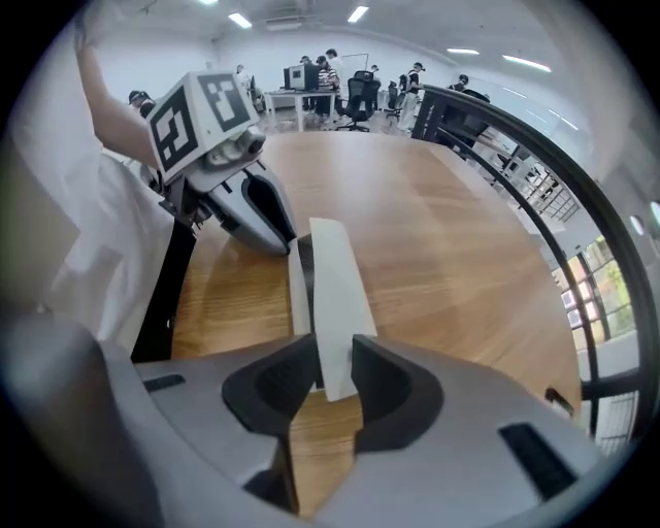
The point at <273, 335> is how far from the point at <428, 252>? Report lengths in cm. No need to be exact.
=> 23cm.
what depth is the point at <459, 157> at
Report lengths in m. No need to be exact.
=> 0.46m.
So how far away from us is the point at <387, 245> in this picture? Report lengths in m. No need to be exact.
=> 0.21m.
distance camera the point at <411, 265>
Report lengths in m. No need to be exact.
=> 0.20m.
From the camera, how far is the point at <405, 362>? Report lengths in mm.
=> 60mm.
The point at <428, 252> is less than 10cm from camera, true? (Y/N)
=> N.
